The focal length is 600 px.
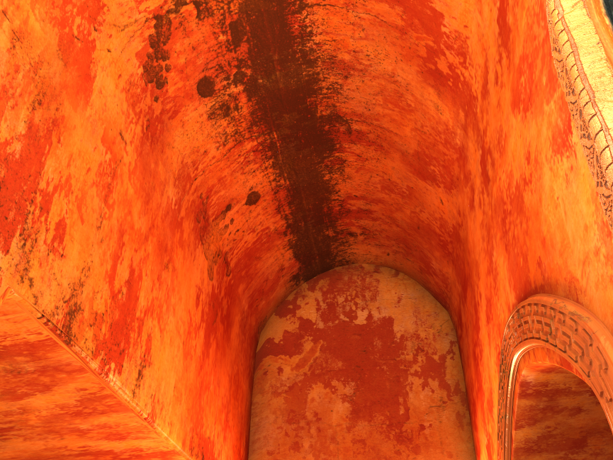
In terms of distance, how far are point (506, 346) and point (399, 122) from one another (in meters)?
2.27

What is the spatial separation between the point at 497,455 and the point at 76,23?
3.42 metres

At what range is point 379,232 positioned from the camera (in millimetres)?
6147

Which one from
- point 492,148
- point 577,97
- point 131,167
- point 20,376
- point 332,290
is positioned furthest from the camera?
point 332,290

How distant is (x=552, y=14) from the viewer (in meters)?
1.86

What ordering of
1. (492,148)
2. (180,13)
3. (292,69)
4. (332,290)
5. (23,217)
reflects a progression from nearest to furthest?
(23,217)
(492,148)
(180,13)
(292,69)
(332,290)

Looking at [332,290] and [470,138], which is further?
[332,290]

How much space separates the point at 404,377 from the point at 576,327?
157 inches

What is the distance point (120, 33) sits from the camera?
3648mm

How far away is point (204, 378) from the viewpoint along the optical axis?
456cm

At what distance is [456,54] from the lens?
3.82 m

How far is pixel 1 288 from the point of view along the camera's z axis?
242 cm

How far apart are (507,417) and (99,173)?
2.60 meters

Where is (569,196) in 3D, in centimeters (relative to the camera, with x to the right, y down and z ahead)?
(93, -13, 205)

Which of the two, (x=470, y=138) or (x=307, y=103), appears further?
(x=307, y=103)

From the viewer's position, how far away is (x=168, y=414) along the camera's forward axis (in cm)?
382

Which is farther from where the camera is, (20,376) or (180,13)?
(180,13)

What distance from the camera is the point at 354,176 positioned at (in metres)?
5.60

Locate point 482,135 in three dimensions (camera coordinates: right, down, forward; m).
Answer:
(1.08, -0.60, 3.70)

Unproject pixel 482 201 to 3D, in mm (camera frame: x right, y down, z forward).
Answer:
(1149, -196, 3891)

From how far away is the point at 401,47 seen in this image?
4282 millimetres

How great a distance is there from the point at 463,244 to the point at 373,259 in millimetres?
1816

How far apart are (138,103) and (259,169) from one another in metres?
1.49
